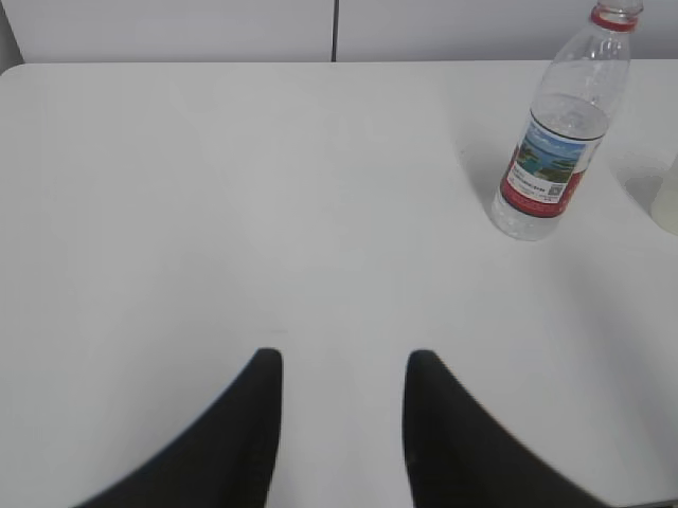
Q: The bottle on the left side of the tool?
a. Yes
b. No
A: b
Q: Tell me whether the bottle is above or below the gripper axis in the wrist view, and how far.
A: 0.5 cm up
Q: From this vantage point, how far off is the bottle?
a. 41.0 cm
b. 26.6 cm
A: a
